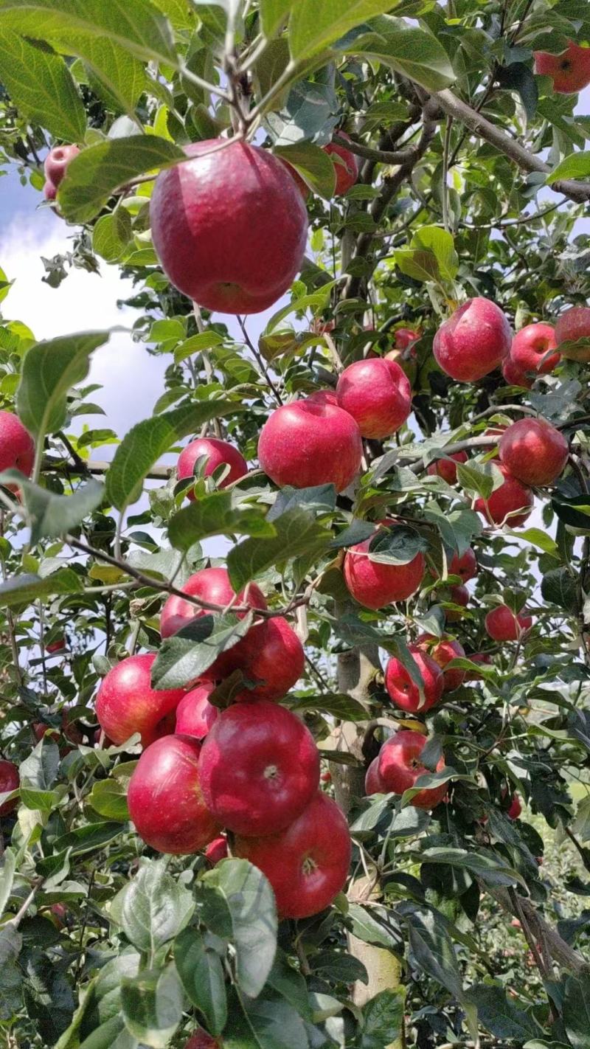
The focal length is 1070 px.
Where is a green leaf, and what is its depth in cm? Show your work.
Location: (156, 445)
Edges: (107, 486), (237, 400)
Span in pixels = sqrt((237 - 107)^2 + (486 - 400)^2) = 156 px
True span: about 7.1 cm
Distance = focal length * true span / span in pixels = 1070 * 7.1 / 156 = 48.7 cm
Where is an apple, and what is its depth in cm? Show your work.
Location: (229, 226)
Edges: (206, 141), (253, 313)
Span in pixels = sqrt((253 - 206)^2 + (313 - 141)^2) = 178 px
True span: about 8.5 cm
Distance = focal length * true span / span in pixels = 1070 * 8.5 / 178 = 51.1 cm
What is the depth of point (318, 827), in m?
0.583
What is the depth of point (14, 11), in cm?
46.4
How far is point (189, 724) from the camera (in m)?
0.606
